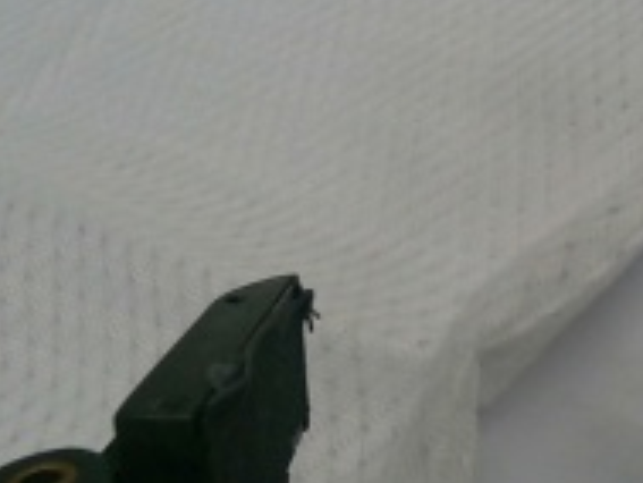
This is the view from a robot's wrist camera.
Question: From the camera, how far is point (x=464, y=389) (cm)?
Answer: 14.7 cm.

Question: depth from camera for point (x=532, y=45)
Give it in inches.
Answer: 7.5 in.

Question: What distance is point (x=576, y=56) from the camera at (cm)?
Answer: 18.5 cm.

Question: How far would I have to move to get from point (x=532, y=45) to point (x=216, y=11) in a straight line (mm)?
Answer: 96 mm.

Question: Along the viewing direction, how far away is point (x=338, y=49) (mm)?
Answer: 211 mm.

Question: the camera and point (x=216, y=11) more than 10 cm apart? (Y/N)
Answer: Y.

